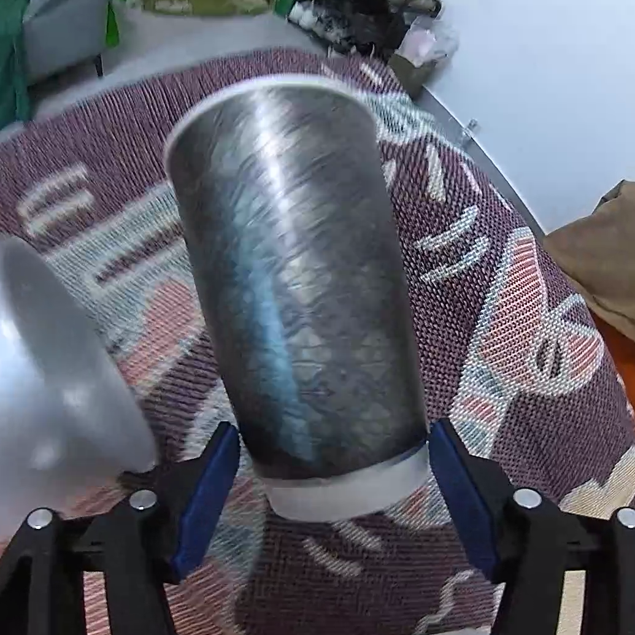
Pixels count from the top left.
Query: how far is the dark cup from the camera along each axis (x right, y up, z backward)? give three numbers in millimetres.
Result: (-9, 11, -97)
